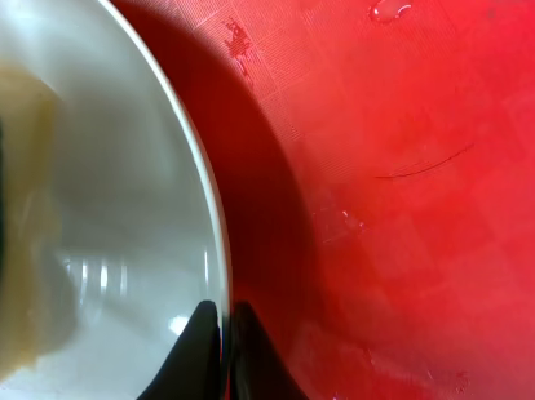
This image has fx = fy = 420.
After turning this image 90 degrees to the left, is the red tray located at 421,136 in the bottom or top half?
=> top
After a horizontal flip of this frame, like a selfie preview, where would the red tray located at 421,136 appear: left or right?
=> left
